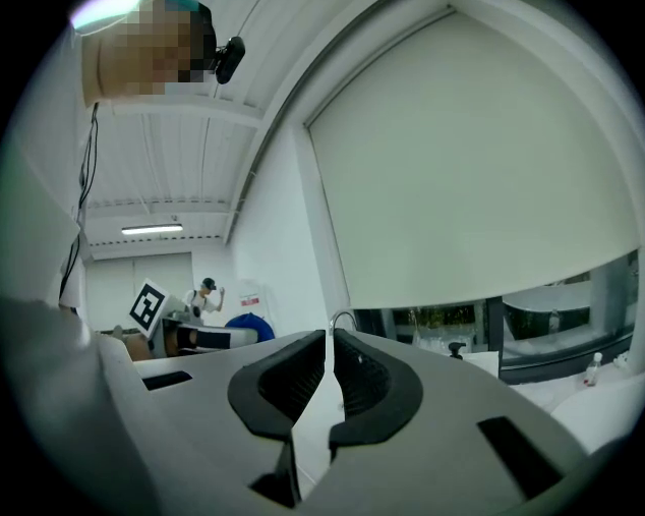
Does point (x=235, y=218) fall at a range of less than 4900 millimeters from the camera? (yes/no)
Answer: Yes.
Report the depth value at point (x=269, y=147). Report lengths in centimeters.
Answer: About 153.0 centimeters.
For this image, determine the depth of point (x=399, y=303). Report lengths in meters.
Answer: About 0.682 meters.
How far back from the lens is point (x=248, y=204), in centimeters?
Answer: About 217.5 centimeters.
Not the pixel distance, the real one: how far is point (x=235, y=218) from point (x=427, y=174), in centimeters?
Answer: About 344.7 centimeters.
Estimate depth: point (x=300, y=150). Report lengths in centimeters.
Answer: About 109.5 centimeters.
